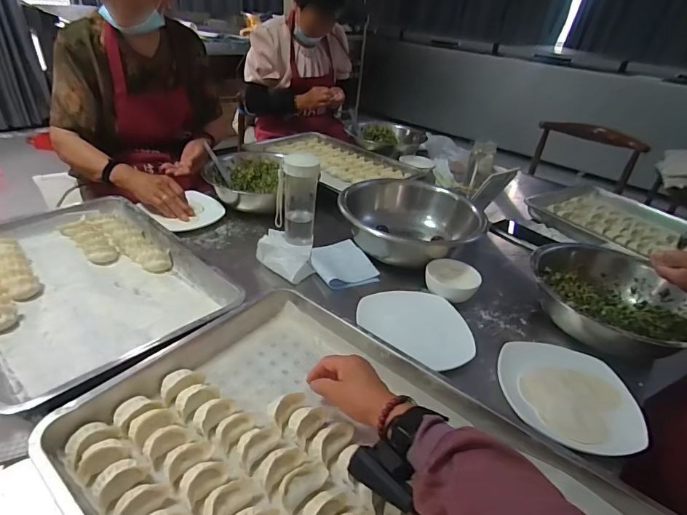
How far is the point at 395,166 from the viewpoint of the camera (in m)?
1.354

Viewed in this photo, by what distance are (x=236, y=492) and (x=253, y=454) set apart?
0.048m

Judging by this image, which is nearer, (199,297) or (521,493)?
(521,493)

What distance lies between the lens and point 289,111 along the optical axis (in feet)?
5.774

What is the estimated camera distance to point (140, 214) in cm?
85.5

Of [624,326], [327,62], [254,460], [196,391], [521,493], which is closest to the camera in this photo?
[521,493]

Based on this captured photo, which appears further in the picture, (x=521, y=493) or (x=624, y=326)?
(x=624, y=326)

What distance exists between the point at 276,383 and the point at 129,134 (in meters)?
0.893

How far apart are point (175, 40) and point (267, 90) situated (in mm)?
549

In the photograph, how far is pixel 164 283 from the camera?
0.727 metres

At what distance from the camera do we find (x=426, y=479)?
357mm

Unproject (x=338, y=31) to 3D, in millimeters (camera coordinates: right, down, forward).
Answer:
(-26, -960, 1717)

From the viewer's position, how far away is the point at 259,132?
178.8 cm

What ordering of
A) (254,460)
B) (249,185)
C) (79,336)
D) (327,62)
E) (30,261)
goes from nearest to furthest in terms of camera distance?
(254,460)
(79,336)
(30,261)
(249,185)
(327,62)

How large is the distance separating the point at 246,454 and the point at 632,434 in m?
0.502

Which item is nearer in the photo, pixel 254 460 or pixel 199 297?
pixel 254 460

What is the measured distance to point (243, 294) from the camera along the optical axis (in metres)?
0.658

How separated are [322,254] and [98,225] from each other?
48.1 centimetres

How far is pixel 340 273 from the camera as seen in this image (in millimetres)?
789

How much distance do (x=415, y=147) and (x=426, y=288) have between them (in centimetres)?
82.8

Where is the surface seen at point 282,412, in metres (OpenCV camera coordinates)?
(-0.079, 0.198, 0.513)

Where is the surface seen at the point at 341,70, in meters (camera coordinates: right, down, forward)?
(-0.011, -0.836, 1.803)

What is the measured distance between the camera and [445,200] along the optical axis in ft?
3.096
